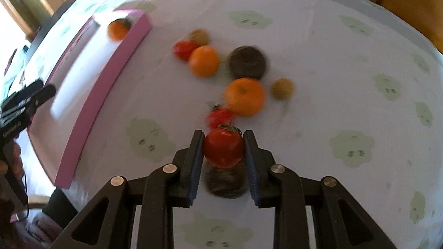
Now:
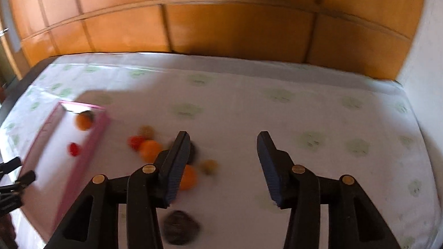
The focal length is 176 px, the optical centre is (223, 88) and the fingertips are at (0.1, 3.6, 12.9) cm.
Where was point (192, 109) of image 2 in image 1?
[258, 18]
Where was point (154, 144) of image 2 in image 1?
[210, 51]
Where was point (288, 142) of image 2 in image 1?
[366, 80]
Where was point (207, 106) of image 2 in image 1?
[276, 17]
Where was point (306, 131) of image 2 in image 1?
[384, 74]
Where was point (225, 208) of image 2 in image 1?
[296, 148]
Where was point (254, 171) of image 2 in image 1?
[332, 105]
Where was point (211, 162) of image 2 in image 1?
[287, 81]
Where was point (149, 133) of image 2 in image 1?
[203, 38]
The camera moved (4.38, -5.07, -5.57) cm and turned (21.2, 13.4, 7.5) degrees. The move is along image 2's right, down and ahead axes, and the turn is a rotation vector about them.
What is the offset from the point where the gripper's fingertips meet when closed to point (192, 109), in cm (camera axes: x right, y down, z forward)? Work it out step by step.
In image 1: (258, 18)
Lens distortion: too large to triangulate
Estimated depth ~ 33.6 cm
Right of the camera = (x - centre x) * depth / focal length = (192 - 223) * 33.6 / 176 = -5.9 cm
Down from the camera = (y - centre y) * depth / focal length = (109 - 88) * 33.6 / 176 = 4.0 cm
From the fingertips = (right, down, depth) - fingertips = (-5.9, 4.0, 33.6) - (0.1, 3.6, 12.9) = (-6.0, 0.4, 20.7) cm
Between the fingers? no
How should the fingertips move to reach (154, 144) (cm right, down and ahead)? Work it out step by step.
In image 1: (210, 51)
Lens distortion: too large to triangulate
Estimated depth ~ 24.8 cm
Right of the camera ~ -10.7 cm
Down from the camera ~ 8.7 cm
From the fingertips = (right, down, depth) - fingertips = (-10.7, 8.7, 24.8) - (0.1, 3.6, 12.9) = (-10.8, 5.1, 11.9) cm
Between the fingers? no
